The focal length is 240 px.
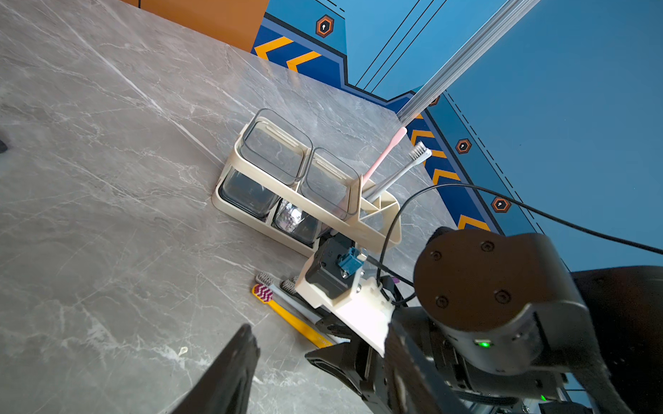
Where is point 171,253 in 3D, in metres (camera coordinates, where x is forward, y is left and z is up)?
(0.253, 0.173, -0.046)

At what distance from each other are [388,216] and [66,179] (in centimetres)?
36.2

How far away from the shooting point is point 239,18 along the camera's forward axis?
1.533 feet

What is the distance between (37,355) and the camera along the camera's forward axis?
0.567 ft

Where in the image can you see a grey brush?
[405,172]

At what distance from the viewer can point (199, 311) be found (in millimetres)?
246

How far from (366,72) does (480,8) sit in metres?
0.33

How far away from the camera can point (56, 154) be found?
0.23 metres

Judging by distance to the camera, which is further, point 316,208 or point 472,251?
point 316,208

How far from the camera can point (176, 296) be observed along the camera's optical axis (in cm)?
24.0

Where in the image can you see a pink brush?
(385,157)

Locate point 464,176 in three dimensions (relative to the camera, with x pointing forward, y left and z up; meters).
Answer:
(0.773, -0.418, 0.092)

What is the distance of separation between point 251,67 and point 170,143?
270 millimetres

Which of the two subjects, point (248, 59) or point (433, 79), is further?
point (433, 79)

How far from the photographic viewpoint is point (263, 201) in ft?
1.03

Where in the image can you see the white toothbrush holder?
[379,231]

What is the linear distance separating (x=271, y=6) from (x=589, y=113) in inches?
29.18

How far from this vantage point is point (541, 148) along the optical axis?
0.63m

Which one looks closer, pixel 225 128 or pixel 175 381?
pixel 175 381

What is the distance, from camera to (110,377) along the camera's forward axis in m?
0.19
